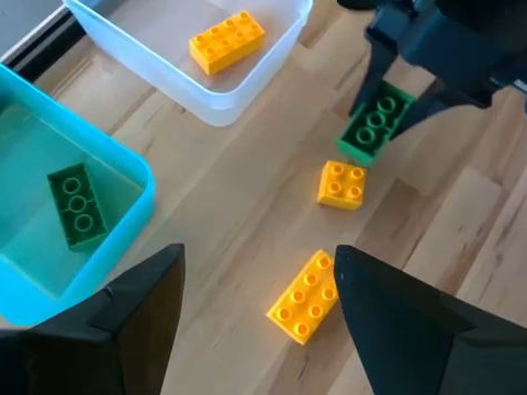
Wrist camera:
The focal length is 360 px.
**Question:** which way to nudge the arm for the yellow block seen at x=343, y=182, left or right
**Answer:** right

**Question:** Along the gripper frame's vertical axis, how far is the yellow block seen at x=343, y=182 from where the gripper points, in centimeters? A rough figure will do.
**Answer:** 3 down

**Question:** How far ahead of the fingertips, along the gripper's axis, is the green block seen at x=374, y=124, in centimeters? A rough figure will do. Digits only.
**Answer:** 19

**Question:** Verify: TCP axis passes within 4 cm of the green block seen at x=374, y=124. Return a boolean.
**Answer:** false

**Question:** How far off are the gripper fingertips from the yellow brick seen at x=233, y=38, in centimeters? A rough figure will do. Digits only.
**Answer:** 27

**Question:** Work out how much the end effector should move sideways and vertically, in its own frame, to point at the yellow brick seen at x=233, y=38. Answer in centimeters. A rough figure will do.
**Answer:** 1 to the left, then 8 up

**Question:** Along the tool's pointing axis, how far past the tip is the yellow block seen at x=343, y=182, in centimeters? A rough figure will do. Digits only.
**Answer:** 18

